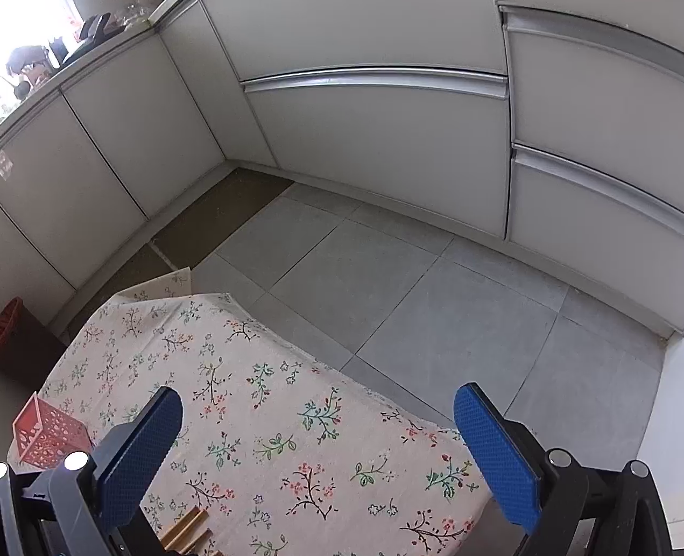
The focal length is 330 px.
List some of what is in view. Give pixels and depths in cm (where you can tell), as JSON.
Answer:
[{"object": "grey tiled floor", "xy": [432, 291], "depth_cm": 67.6}, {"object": "red basket", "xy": [2, 329]}]

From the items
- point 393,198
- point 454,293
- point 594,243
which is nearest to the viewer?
point 594,243

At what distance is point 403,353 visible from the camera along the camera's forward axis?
0.603m

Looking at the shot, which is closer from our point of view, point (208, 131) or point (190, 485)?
point (190, 485)

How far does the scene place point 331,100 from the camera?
650 millimetres

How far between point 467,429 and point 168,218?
1345 mm

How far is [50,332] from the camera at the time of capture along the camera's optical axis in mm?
799

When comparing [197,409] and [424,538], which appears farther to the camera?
[197,409]

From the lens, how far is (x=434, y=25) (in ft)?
1.216

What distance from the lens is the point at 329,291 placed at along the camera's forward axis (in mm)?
753

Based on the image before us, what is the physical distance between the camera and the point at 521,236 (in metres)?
0.559

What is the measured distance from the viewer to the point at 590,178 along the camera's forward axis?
0.372 m

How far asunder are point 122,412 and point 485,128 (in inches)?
26.77

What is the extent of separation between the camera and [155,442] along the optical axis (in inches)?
3.03

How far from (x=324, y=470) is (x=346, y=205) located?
79.0cm

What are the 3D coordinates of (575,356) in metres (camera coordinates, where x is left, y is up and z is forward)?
(-0.437, -0.136, 0.492)

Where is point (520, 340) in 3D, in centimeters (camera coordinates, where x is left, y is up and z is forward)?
(-33.5, -11.2, 55.0)

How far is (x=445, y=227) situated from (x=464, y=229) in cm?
6.1
